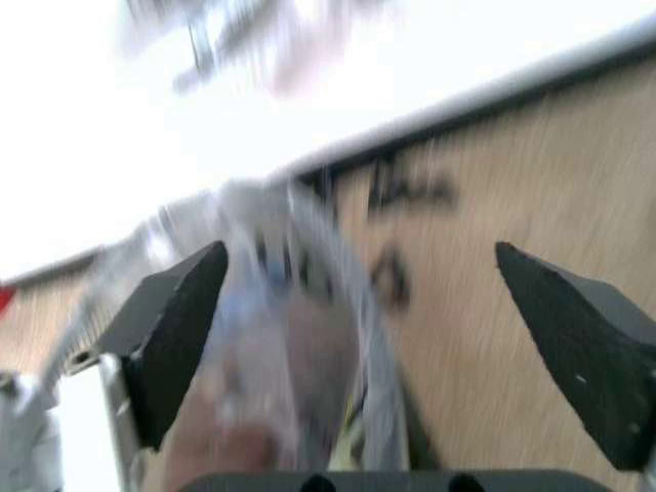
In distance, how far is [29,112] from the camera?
0.430 metres

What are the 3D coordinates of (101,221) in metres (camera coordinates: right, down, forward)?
(-0.382, -0.033, 0.566)

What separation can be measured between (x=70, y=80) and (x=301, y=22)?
298 mm

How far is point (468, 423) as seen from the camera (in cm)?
37.7

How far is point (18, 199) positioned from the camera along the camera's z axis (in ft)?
1.738

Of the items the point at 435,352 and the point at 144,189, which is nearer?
the point at 435,352

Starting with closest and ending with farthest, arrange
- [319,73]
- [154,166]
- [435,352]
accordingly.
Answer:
[319,73] < [435,352] < [154,166]

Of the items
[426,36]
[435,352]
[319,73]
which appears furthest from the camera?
[435,352]

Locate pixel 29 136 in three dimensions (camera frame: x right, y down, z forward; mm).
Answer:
(-408, -114, 454)

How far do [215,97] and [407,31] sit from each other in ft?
0.687

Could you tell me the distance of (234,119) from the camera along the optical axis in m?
0.389

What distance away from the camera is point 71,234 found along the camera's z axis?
1.924ft

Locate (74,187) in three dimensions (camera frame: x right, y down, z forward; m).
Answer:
(-0.391, -0.071, 0.514)

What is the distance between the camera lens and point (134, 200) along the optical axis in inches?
21.05

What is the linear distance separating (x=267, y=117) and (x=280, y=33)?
82 millimetres

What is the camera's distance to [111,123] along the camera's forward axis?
1.451 ft

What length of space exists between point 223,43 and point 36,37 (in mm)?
223

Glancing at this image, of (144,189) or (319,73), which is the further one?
(144,189)

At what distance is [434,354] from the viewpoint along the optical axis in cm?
42.2

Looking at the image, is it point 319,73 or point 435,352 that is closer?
point 319,73

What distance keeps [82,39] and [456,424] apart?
538 millimetres

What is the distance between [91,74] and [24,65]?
0.075 metres

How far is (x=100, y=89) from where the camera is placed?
410 millimetres
